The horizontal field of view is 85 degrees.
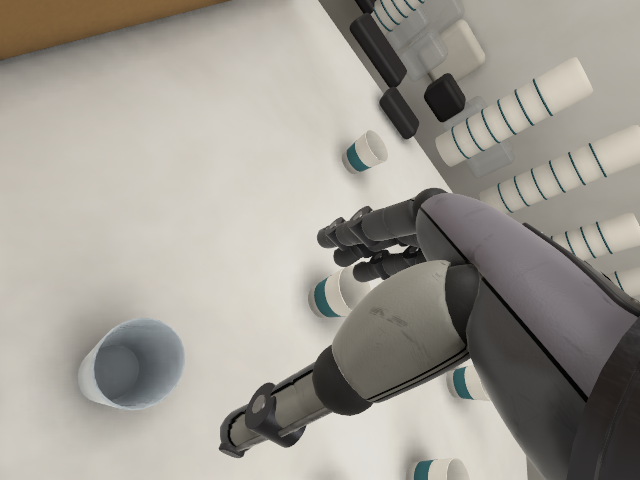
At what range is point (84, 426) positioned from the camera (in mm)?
297

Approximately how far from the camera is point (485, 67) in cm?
133.1

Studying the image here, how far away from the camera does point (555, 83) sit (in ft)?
3.12

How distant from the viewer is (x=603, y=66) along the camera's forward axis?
1.21 m

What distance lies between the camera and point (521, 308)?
63 millimetres

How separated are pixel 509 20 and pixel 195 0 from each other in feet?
3.81

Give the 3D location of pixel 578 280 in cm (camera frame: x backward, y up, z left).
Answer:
(-6.4, -0.7, -4.8)

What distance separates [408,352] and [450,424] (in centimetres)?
72.1

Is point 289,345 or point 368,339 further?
point 289,345

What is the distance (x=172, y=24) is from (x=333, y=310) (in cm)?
49.4

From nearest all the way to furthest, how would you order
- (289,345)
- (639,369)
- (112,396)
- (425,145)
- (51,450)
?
(639,369) < (51,450) < (112,396) < (289,345) < (425,145)

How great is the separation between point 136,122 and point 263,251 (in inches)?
8.99

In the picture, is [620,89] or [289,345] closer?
[289,345]

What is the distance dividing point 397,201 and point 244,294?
51.3 centimetres

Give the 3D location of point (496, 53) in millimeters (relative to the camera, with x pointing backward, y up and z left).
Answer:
(-1292, 690, -653)

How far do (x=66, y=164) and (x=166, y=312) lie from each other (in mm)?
183

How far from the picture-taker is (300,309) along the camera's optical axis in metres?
0.51

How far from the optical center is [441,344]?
7.5cm

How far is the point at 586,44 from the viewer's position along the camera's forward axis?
1.19 metres

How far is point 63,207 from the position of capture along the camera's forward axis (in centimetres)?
34.3

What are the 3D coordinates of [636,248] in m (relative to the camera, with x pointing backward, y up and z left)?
(-1.557, -0.038, -1.412)

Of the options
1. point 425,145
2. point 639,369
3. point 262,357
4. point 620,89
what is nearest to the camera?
point 639,369

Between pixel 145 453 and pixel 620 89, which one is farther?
pixel 620 89
